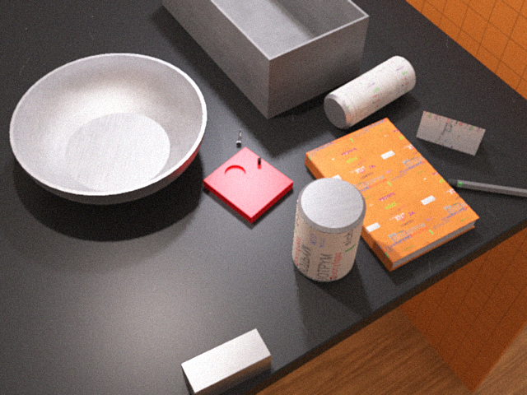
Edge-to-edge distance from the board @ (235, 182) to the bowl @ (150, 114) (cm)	3.0 cm
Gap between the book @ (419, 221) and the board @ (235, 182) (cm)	3.5 cm
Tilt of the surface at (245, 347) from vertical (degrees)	90°
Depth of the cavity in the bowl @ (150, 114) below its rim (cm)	6.2 cm
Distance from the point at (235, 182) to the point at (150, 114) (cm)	17.0 cm
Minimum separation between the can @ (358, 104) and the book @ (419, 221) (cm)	1.3 cm
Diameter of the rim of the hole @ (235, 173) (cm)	2.8 cm
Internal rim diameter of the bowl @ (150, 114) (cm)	23.5 cm
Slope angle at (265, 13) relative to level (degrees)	0°
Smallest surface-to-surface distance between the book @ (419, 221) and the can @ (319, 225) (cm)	2.1 cm
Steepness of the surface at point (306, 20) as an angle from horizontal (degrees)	90°
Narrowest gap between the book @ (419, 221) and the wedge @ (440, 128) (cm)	2.9 cm
